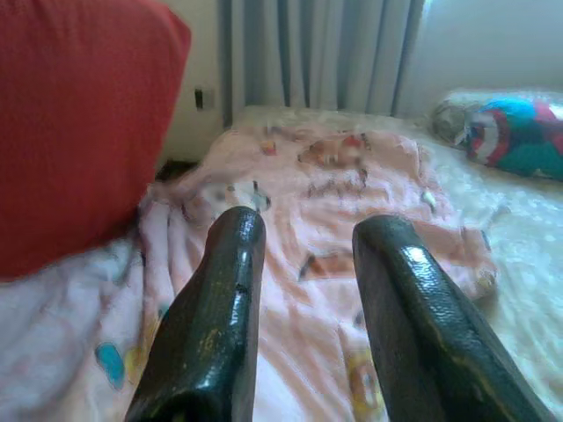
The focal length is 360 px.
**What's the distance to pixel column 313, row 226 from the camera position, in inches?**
The z-distance from the camera to pixel column 313, row 226 is 26.4 inches.

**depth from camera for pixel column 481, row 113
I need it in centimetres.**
Pixel column 481, row 113 lies at roughly 96.6 centimetres from the camera.

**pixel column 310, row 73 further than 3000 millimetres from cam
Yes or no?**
no

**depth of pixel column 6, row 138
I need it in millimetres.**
The estimated depth of pixel column 6, row 138 from the camera is 337 millimetres.

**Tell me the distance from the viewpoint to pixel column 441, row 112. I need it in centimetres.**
The distance from the camera to pixel column 441, row 112 is 111.2 centimetres.

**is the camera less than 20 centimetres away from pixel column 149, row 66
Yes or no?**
no

